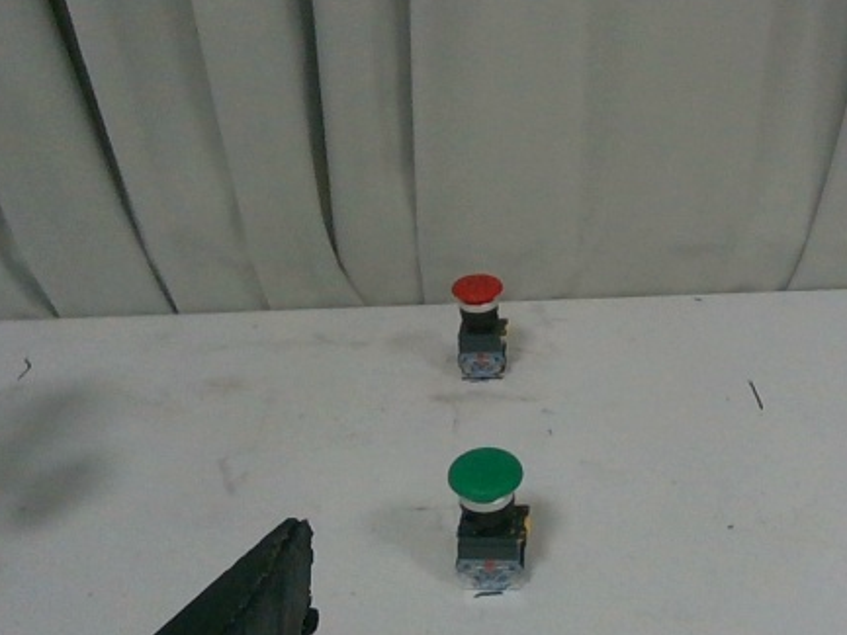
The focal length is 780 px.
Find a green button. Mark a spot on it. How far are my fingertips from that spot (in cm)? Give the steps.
Where the fingertips would meet: pixel (598, 522), depth ≈ 10.0 cm
Green button: pixel (486, 475), depth ≈ 39.1 cm
Forward = object depth − fingertip depth = 39.1 − 10.0 = 29.1 cm
Right of the fingertips ≈ -3.4 cm
Down from the fingertips ≈ 4.2 cm
Straight-line distance = √(forward² + right² + down²) = √(29.1² + (-3.4)² + 4.2²) = 29.6 cm
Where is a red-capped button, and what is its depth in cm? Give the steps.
Pixel: (472, 290)
Edge pixels: (452, 290), (501, 290)
Size in pixels = 501 − 452 = 49 px
Real size ≈ 3.6 cm
Depth = focal length × real size ÷ size in pixels = 780 × 3.6 ÷ 49 = 57.3 cm
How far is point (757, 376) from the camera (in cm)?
60.2
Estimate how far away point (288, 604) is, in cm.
9.1
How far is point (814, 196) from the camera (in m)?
0.654
